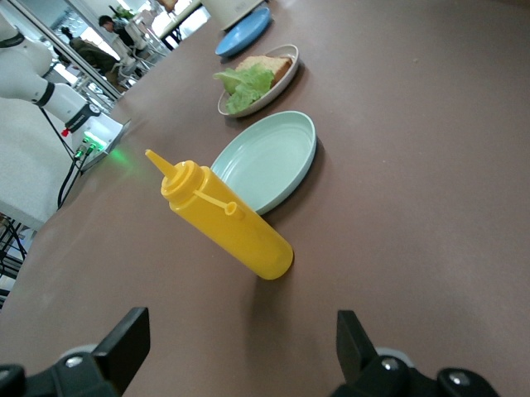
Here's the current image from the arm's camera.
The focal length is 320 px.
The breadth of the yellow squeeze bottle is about 0.044 m.
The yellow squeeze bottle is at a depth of 0.257 m.
